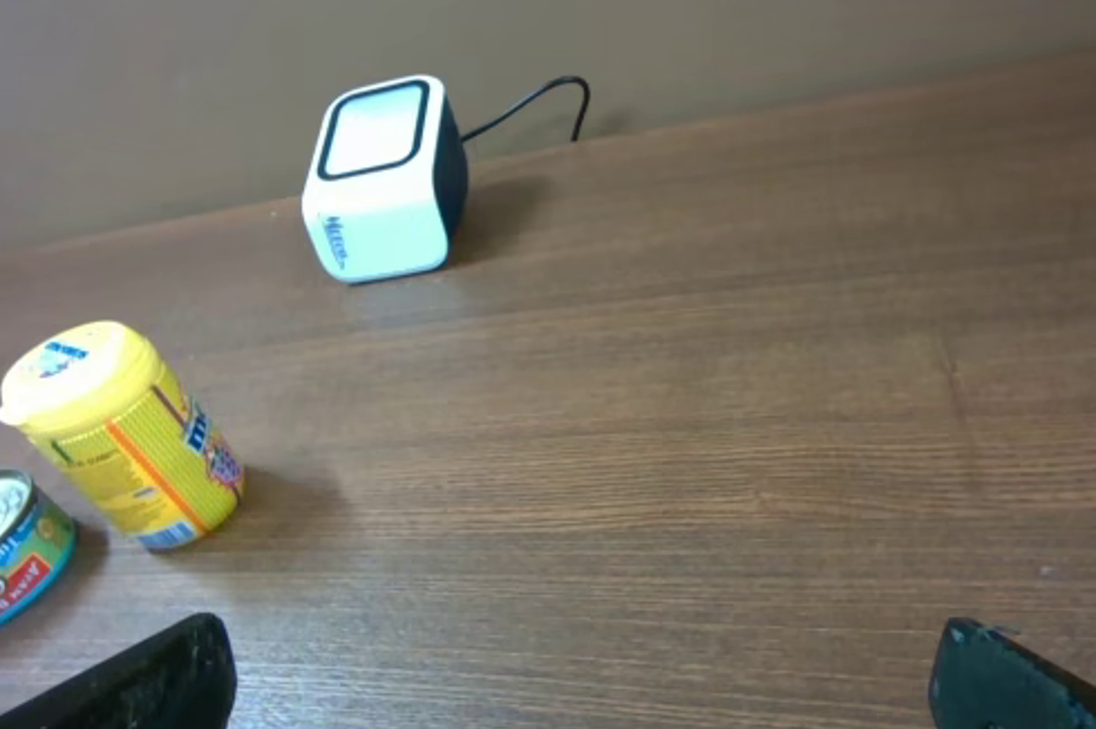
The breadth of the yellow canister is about 5.6 centimeters.
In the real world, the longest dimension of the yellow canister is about 10.2 centimeters.
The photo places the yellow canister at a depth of 27.4 centimeters.
